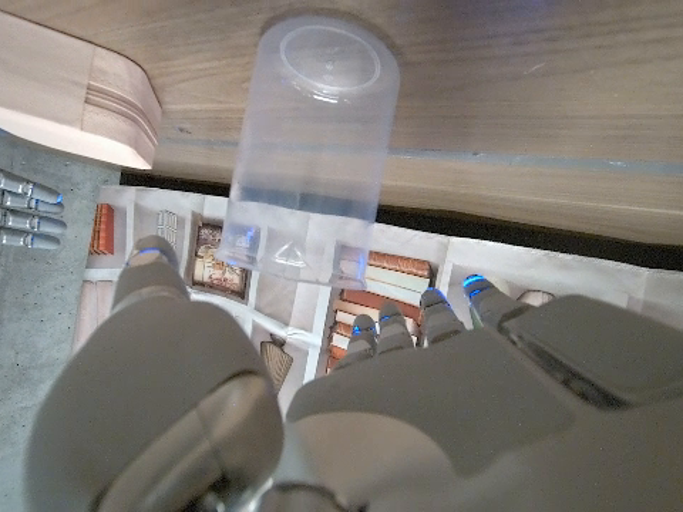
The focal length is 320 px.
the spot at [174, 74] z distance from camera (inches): 7.7
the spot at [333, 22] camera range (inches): 5.1
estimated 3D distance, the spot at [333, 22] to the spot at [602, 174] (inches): 8.2
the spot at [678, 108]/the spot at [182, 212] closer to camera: spot at [678, 108]
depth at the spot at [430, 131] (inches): 8.4
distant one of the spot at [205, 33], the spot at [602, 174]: spot at [602, 174]
